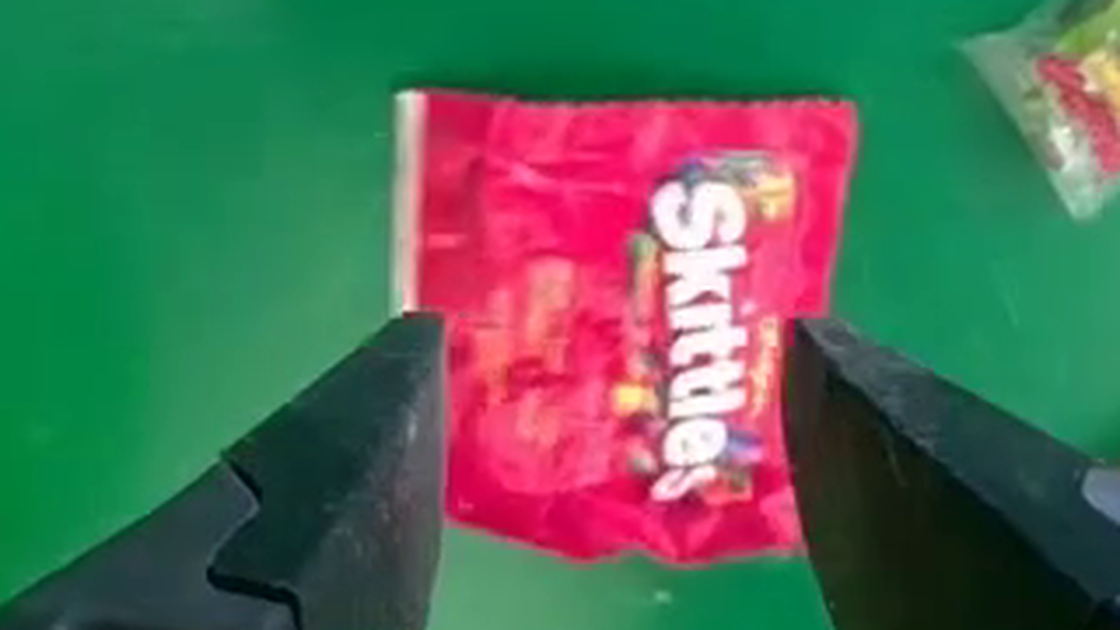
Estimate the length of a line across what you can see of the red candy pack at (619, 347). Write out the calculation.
True span ≈ 7.8 cm
Edges: (614, 553), (626, 101)
Apparent span = √((626 − 614)² + (553 − 101)²) = 452 px
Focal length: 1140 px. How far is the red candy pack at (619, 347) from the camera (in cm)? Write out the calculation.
Distance = focal length × true span ÷ apparent span = 1140 × 7.8 ÷ 452 = 19.7 cm
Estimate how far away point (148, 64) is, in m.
0.175
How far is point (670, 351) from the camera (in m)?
0.189
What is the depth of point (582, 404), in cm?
18.9
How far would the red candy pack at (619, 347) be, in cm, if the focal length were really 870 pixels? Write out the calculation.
Distance = focal length × true span ÷ apparent span = 870 × 7.8 ÷ 452 = 15.0 cm
